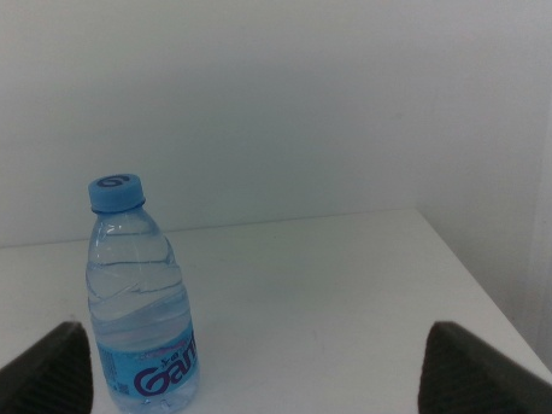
<question>Give the horizontal offset in the image from the fingertips to the bottle. Reply in plain English.</question>
<answer>The lateral offset of the bottle from the gripper fingertips is 6.2 centimeters left.</answer>
<question>Guess how far the bottle is from the lens. Reply in plain English.</question>
<answer>The camera sees the bottle at a depth of 34.2 centimeters.</answer>
